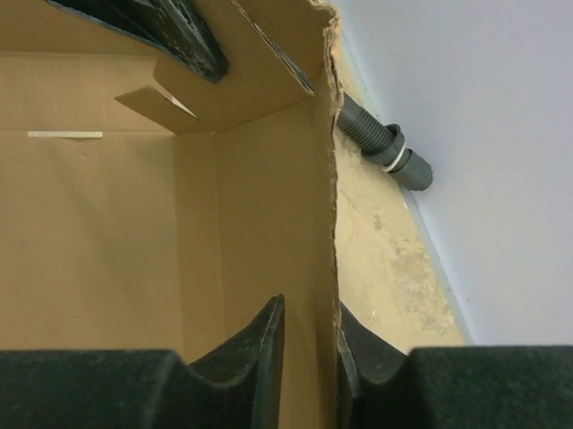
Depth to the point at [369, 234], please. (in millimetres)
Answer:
Around 582 millimetres.
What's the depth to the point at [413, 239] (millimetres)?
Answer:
Around 619 millimetres.
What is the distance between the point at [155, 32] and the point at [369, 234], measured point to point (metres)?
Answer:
Around 0.468 metres.
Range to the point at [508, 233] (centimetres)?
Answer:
Around 54.0 centimetres.
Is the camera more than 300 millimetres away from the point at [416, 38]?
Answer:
Yes.
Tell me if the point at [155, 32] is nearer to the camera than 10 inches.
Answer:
Yes.
